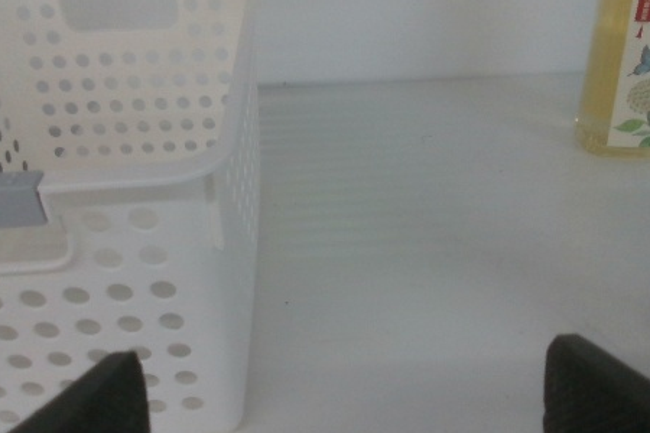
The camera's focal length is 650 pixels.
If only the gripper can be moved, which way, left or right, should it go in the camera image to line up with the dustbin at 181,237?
left
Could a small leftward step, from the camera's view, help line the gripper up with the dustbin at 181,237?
yes
